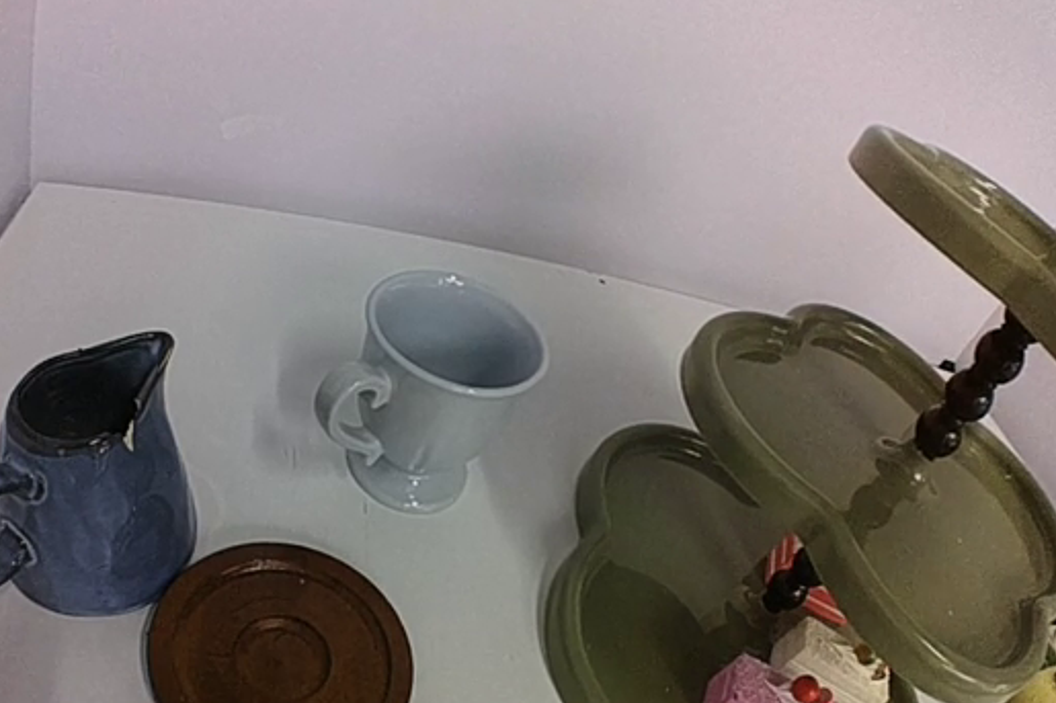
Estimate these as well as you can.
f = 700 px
If this photo were printed across a two-page spread, which page would the dark blue glazed mug at x=85, y=488 be on, right or left? left
Someone told to hand over the left one of the pale mug at x=431, y=423 and the dark blue glazed mug at x=85, y=488, as seen in this photo, gives the pale mug at x=431, y=423. Was that wrong? yes
